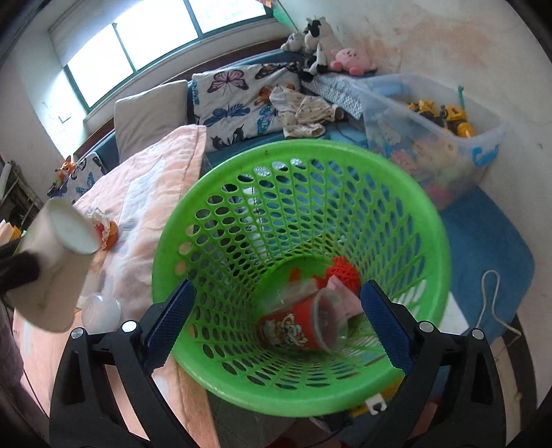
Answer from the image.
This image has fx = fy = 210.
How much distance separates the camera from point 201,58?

1317 mm.

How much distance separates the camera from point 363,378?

101 mm.

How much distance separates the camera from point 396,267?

210 mm.

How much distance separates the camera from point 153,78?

1291 mm.

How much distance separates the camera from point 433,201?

449 mm.

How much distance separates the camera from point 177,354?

122 mm.

